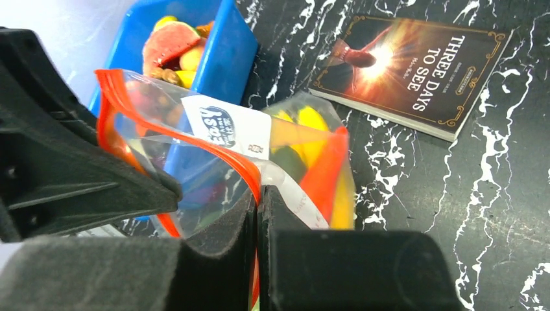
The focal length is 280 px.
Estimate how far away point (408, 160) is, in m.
0.345
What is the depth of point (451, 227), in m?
0.304
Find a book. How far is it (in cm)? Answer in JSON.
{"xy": [407, 68], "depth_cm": 36.5}
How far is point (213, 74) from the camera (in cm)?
42.4
